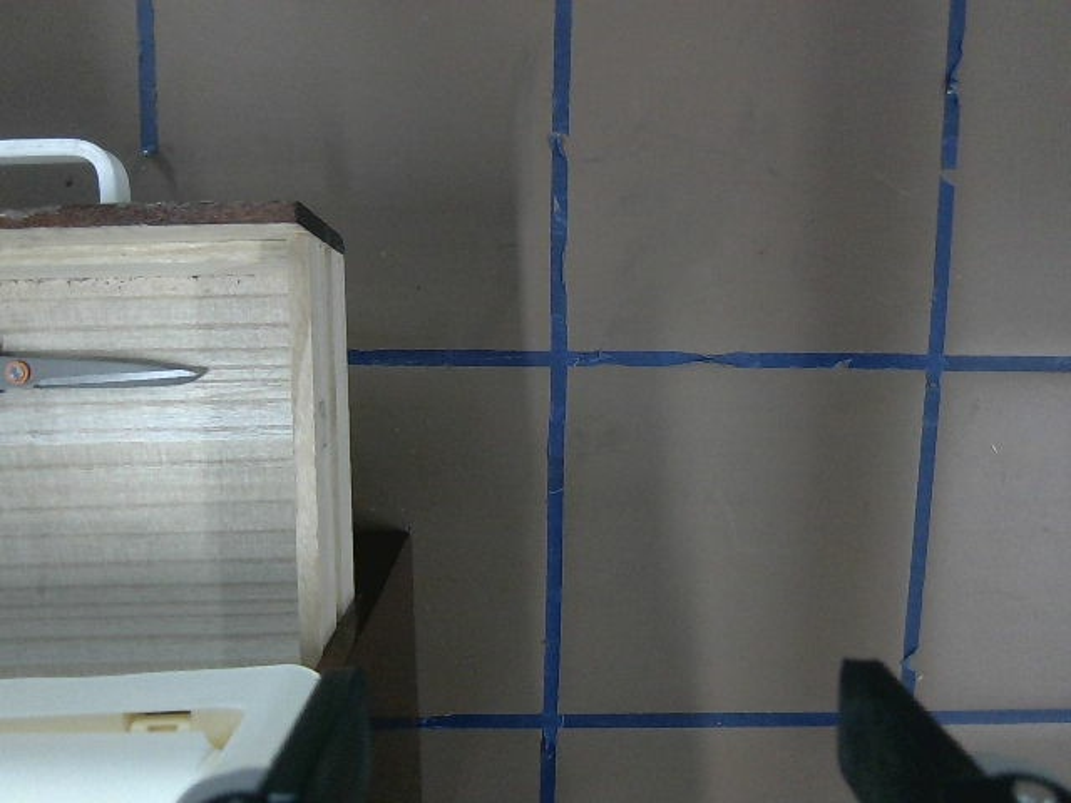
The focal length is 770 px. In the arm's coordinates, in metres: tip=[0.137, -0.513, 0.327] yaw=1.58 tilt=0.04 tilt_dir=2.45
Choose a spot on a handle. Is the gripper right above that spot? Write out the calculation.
Handle: pixel (17, 151)
Going straight down, the gripper lands at: (548, 459)
Gap right in the image ≈ -0.230 m
Gap up in the image ≈ 0.157 m
Image right, in the arm's axes = (cos(yaw), sin(yaw)) = (cos(1.58), sin(1.58)) = (-0.009, 1.000)
Image up, in the arm's axes = (-sin(yaw), cos(yaw)) = (-1.000, -0.009)
Move = gap right × image right + gap up × image up = -0.230 × (-0.009, 1.000) + 0.157 × (-1.000, -0.009) = (-0.155, -0.231) m
Target = tip + move = (0.137, -0.513) + (-0.155, -0.231) = (-0.018, -0.744) m
Distance to move = √((-0.155)² + (-0.231)²) = 0.278 m
Lined up (within 0.02 m)? 0.278 ≥ 0.02, so no
